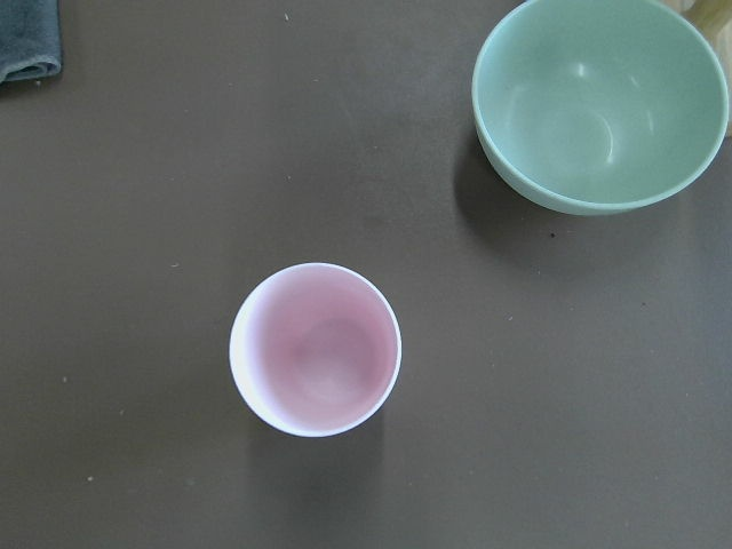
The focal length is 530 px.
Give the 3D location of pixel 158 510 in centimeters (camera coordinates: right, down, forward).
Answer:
(-12.0, 13.6, 30.3)

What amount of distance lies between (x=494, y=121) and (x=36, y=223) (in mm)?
302

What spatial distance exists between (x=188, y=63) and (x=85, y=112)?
0.08 metres

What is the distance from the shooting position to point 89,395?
0.32 m

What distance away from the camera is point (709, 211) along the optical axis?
1.065 feet

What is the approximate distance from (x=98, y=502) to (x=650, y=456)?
1.034 feet

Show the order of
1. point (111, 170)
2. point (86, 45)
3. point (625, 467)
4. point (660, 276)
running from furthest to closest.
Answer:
1. point (86, 45)
2. point (111, 170)
3. point (660, 276)
4. point (625, 467)

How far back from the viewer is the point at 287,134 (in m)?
0.35

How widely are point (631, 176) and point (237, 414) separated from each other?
0.27 m

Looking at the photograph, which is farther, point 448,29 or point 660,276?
point 448,29

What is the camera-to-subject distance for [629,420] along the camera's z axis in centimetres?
30.0

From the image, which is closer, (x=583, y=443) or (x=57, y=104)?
(x=583, y=443)

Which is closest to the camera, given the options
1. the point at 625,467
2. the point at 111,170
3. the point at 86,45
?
the point at 625,467

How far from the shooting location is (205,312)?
32.8 centimetres

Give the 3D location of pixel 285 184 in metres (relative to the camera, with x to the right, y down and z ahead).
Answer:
(-0.053, -0.057, 0.344)

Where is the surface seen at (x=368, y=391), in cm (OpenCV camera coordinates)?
(0.1, 6.8, 30.1)

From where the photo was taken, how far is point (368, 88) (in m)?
0.36

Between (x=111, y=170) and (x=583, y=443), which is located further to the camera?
(x=111, y=170)

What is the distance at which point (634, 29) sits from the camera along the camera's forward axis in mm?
306

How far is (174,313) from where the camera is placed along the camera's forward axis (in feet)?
1.08

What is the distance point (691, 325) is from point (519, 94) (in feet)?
0.57

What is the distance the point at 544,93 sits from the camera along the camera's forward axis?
13.25 inches

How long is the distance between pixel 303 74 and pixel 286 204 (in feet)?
0.31
